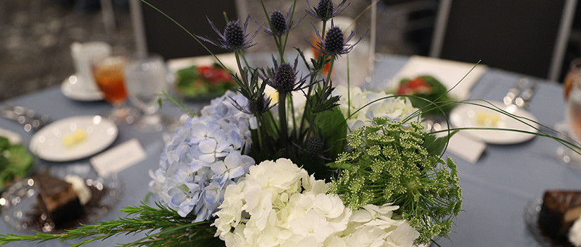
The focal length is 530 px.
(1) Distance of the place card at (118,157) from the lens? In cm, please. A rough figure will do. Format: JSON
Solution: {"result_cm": 98}
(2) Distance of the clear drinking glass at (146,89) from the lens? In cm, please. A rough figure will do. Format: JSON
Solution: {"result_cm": 106}
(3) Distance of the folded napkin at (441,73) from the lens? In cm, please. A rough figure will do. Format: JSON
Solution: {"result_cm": 118}
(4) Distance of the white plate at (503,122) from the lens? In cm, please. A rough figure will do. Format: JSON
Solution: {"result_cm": 101}
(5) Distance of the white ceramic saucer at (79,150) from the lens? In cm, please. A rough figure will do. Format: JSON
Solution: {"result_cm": 99}
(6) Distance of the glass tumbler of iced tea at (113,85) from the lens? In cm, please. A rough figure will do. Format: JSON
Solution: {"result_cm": 108}
